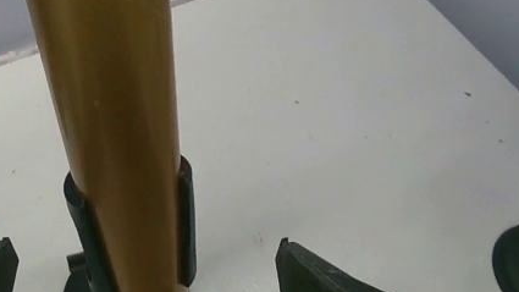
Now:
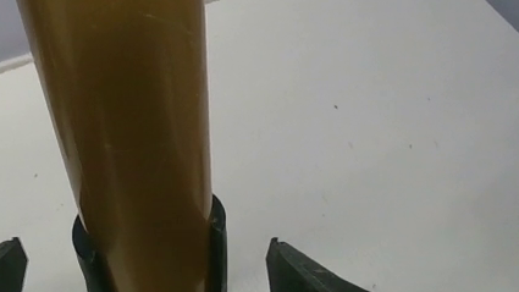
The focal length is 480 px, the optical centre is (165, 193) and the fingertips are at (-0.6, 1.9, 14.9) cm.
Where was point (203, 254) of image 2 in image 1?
[175, 201]
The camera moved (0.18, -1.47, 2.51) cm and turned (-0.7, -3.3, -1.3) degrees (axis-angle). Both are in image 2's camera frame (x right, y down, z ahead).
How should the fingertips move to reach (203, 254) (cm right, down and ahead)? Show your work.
Same point in image 1: (175, 201)
Lens distortion: small
With the camera's turn undone = (175, 201) rotated by (0.7, 3.3, 1.3) degrees = (203, 196)
Disparity in y = 196 - 254 = -58 px
Pixels from centre = 196 - 193 = 3 px
Depth = (focal length * move down - pixels from centre * move ahead) / disparity = (480 * (-1.47) - 3 * 2.51) / (-58) = (-705.6 - 7.53) / (-58) = -713.13 / (-58) = 12.3 cm
Right of the camera = (x - centre x) * depth / focal length = (203 - 165) * 12.3 / 480 = 1.0 cm
Down from the camera = (y - centre y) * depth / focal length = (254 - 193) * 12.3 / 480 = 1.6 cm
From the fingertips = (right, down, depth) - fingertips = (1.0, 1.6, 12.3) - (-0.6, 1.9, 14.9) = (1.6, -0.3, -2.6) cm
Between the fingers? no
